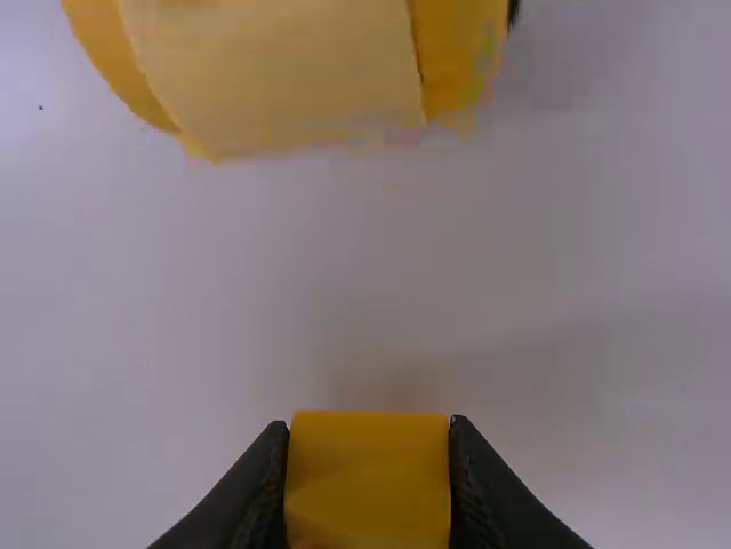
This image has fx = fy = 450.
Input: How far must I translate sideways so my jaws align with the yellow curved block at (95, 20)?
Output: left by 0.035 metres
